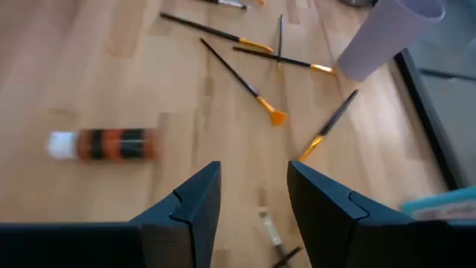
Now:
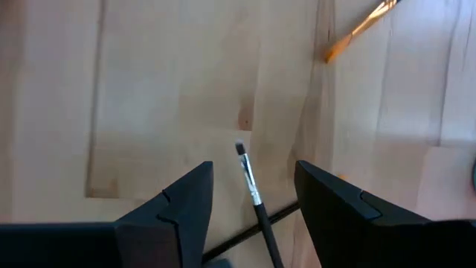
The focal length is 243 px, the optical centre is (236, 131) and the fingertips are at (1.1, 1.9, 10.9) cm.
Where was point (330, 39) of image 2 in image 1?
[295, 155]
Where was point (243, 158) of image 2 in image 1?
[265, 219]
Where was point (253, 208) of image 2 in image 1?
[275, 248]
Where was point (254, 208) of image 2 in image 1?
[275, 247]
